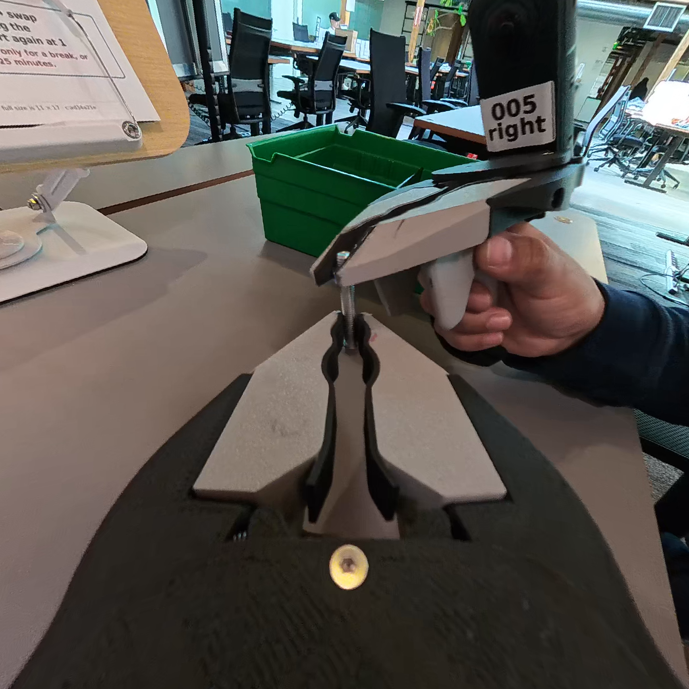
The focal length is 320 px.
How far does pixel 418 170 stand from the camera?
44.2 centimetres

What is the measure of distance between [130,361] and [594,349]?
1.124 feet

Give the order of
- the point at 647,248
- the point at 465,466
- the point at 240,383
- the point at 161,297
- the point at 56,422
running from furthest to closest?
1. the point at 647,248
2. the point at 161,297
3. the point at 56,422
4. the point at 240,383
5. the point at 465,466

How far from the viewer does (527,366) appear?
25.3 cm

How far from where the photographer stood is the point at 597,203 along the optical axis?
11.986 feet

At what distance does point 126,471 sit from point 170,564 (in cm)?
16.0

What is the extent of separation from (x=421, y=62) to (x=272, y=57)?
139.1 centimetres

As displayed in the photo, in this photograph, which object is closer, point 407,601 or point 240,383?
point 407,601

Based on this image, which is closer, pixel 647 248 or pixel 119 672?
pixel 119 672

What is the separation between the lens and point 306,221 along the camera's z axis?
0.351 metres

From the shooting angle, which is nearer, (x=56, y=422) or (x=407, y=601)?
(x=407, y=601)

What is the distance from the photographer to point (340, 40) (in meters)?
3.133

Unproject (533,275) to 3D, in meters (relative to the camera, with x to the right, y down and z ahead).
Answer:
(0.099, -0.036, 0.164)

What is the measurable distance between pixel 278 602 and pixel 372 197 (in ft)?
1.012

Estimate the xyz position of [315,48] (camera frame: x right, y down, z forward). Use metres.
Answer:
(-0.282, -2.904, 3.134)

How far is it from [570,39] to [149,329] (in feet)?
1.033

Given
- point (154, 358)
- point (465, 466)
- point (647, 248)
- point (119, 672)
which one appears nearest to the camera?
point (119, 672)

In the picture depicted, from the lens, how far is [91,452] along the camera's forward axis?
18.6cm

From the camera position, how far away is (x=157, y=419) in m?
0.207

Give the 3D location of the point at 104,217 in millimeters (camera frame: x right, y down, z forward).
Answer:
(-274, -146, 374)

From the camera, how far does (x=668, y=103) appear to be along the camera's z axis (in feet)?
14.369

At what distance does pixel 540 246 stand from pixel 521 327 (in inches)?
2.87

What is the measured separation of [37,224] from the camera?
33.6 cm
